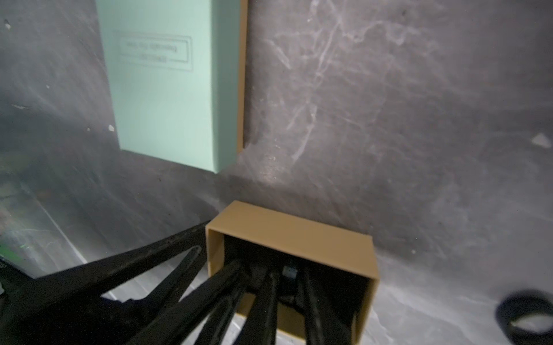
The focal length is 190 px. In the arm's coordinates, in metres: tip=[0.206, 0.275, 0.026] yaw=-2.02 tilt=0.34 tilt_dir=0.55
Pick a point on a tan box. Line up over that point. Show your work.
Tan box: pixel (293, 238)
Going straight down, the gripper lands at: (288, 273)
Gap right in the image ≈ 0.003 m
Gap up in the image ≈ 0.021 m
Image right, in the arm's axes = (cos(yaw), sin(yaw)) = (cos(-2.02), sin(-2.02)) = (-0.434, -0.901)
Image up, in the arm's axes = (-sin(yaw), cos(yaw)) = (0.901, -0.434)
Move = gap right × image right + gap up × image up = 0.003 × (-0.434, -0.901) + 0.021 × (0.901, -0.434) = (0.018, -0.012) m
Goal = tip + move = (0.206, 0.275) + (0.018, -0.012) = (0.224, 0.263) m
Length of the move = √(0.018² + (-0.012)²) = 0.022 m
Lined up before moving (within 0.02 m)? 0.022 ≥ 0.02, so no
